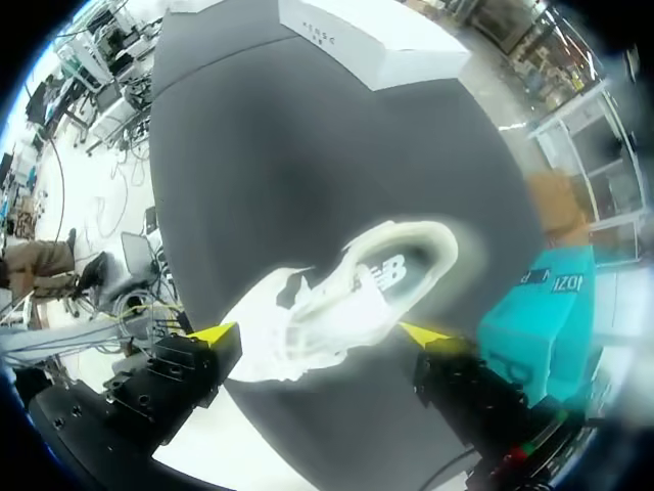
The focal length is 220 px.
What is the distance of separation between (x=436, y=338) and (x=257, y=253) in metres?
0.230

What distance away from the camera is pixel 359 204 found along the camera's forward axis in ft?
0.910

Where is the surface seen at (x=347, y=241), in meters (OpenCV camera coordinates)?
(0.035, -0.008, 0.272)

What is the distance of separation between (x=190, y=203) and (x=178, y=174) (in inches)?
2.38

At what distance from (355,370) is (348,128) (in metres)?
0.347

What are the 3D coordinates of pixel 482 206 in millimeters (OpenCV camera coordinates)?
(281, -73, 291)

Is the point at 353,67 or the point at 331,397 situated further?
the point at 353,67

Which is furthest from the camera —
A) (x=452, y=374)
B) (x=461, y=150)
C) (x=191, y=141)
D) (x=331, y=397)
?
(x=461, y=150)

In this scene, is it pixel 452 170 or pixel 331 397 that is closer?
pixel 331 397

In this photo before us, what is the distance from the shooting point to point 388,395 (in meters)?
0.252

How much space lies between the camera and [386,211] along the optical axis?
0.279 m

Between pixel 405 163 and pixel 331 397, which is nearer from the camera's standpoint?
pixel 331 397

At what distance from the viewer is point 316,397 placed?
24.8 cm

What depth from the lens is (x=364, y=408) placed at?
24.9cm

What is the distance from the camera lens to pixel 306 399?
0.247m

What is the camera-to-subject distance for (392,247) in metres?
0.205

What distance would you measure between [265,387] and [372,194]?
0.993 feet

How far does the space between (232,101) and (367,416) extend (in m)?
0.553

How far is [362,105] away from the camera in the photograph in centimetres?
29.6

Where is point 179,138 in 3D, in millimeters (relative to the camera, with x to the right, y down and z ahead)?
(-240, -186, 275)

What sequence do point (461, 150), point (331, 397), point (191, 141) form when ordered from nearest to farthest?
point (331, 397)
point (191, 141)
point (461, 150)

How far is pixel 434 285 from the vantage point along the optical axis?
0.272 meters

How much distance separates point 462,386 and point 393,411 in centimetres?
29.7
